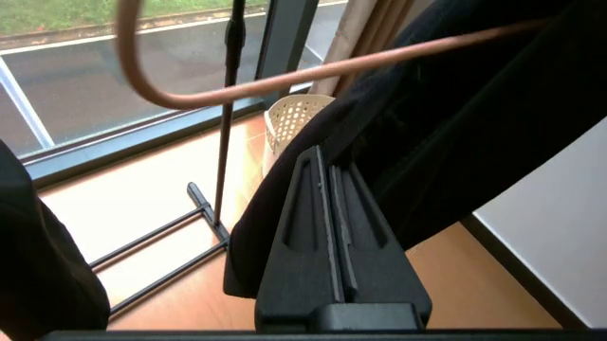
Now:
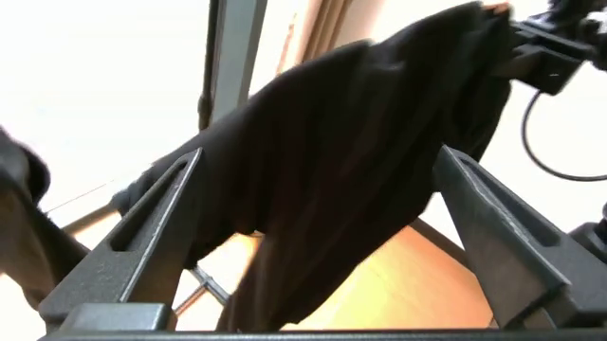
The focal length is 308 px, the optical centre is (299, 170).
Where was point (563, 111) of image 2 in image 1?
out of view
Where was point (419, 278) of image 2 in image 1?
[465, 287]
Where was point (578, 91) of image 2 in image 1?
out of view
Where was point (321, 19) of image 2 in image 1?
out of view
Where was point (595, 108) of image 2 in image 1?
out of view
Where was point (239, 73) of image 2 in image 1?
[295, 21]
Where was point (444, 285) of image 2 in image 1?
[494, 302]
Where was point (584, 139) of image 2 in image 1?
out of view
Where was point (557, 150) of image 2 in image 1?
out of view
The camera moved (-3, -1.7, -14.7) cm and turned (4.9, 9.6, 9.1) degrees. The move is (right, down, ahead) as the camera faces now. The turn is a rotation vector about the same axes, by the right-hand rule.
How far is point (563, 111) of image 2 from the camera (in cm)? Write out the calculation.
Match in image 1: out of view, so can't triangulate
Estimated depth ~ 110.4 cm
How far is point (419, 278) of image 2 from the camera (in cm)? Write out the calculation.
Match in image 1: (465, 287)
Lens distortion: small
With the camera's turn undone = (465, 287) rotated by (-4.9, -9.6, -9.1) degrees = (425, 285)
Disparity in y = 285 - 278 = 7 px, too small to triangulate
Estimated depth ~ 145.7 cm
